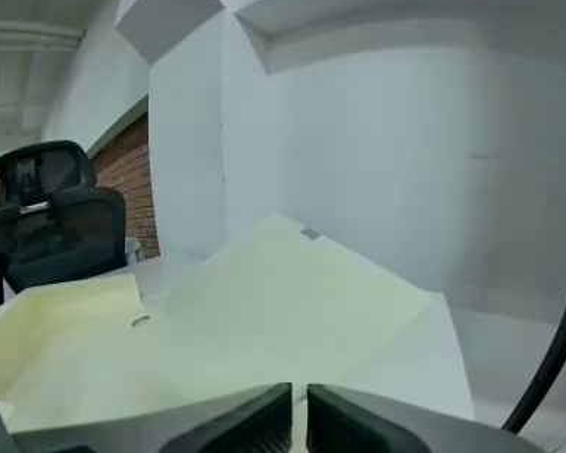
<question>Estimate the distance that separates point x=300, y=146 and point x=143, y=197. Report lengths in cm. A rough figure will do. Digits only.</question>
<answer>101</answer>
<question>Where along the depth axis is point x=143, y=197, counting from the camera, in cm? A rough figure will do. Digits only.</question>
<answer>120</answer>
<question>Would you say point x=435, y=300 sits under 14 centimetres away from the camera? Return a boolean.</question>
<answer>False</answer>
